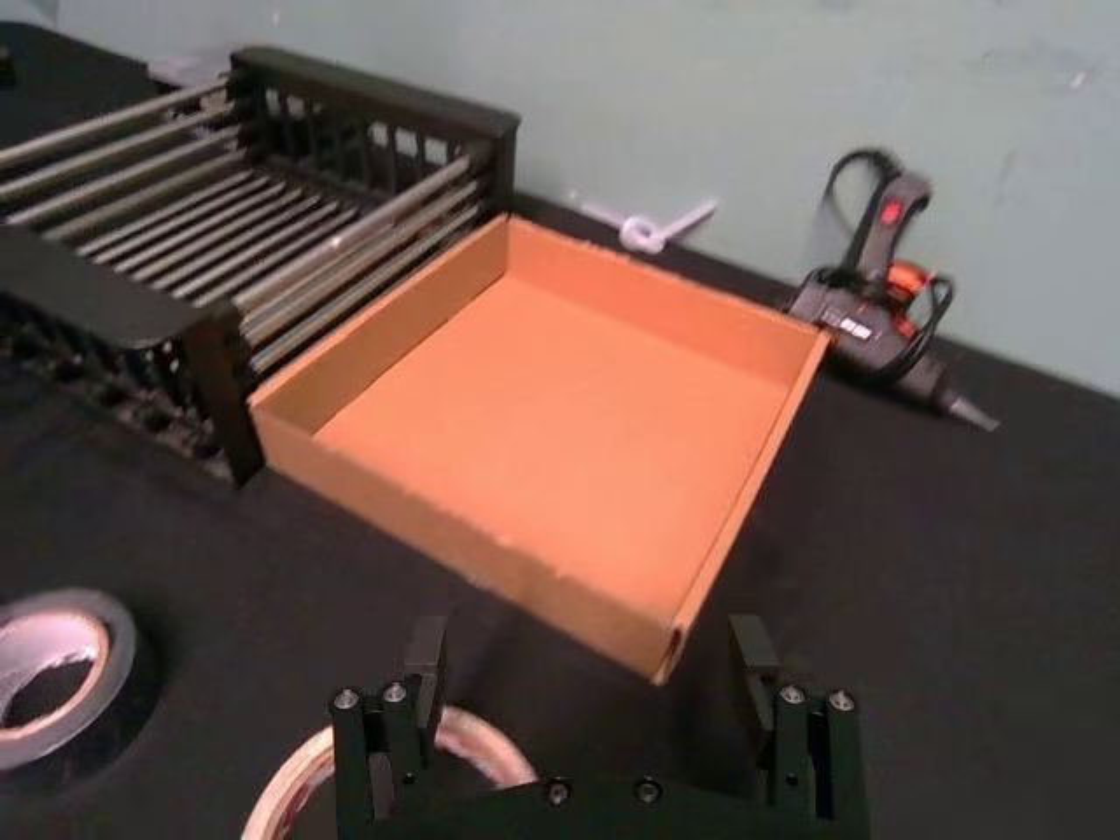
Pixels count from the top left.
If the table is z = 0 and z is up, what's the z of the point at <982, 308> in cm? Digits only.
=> 2.6
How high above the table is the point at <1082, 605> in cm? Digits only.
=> 0.0
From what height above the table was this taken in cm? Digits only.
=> 23.9
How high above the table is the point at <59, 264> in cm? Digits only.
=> 8.6
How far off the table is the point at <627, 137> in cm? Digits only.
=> 6.2
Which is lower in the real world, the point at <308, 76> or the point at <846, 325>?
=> point at <846, 325>
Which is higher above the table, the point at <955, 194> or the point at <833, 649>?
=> point at <955, 194>
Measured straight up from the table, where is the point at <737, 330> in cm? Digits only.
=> 2.4
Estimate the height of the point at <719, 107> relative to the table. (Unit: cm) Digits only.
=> 9.6
